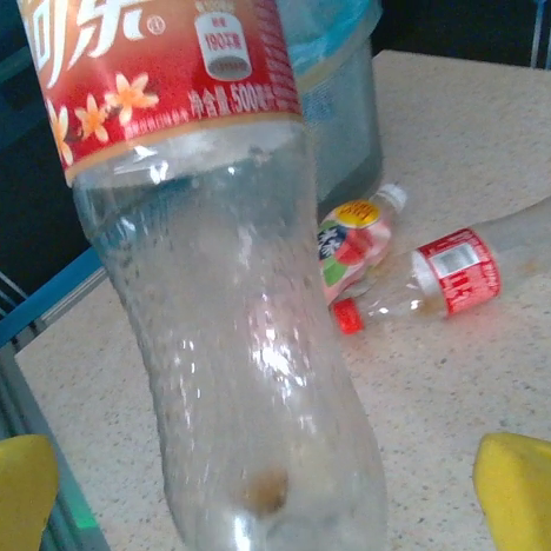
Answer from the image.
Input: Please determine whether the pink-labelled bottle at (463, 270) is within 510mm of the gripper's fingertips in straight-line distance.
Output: Yep
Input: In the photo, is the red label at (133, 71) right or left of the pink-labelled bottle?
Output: left
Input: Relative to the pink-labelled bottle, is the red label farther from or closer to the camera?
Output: closer
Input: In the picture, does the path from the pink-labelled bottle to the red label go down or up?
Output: up
